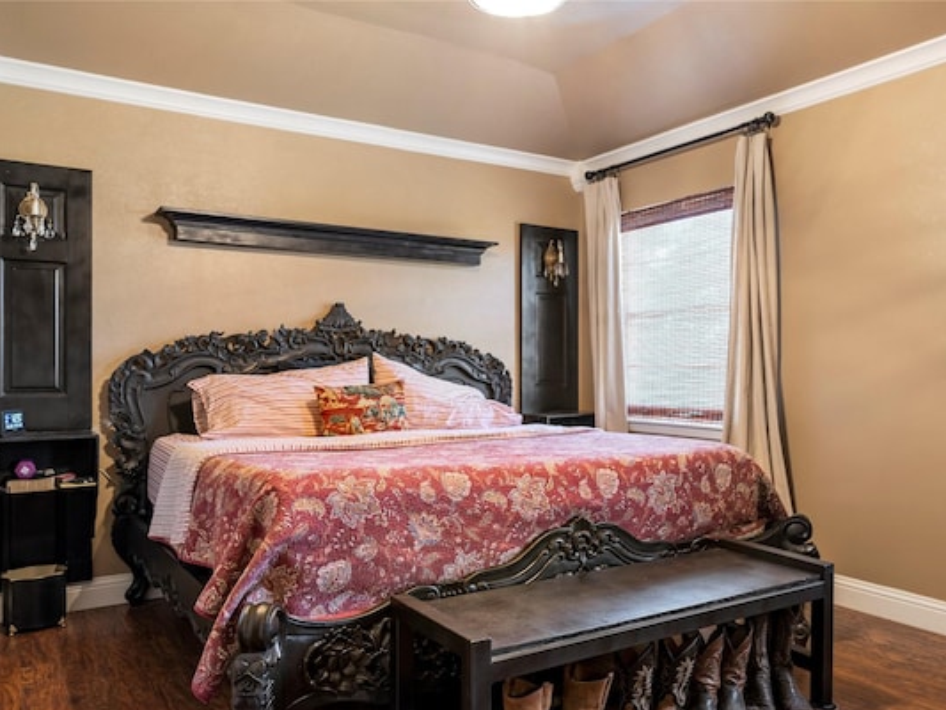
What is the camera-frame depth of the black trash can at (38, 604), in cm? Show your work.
Edge pixels: (33, 565), (33, 631)
Actual size across the line of sight ~ 28.5 cm
Size in the image = 631 - 565 = 66 px
Focal length ~ 750 px
Distance = focal length * actual size / size in the image = 750 * 28.5 / 66 = 323.9 cm
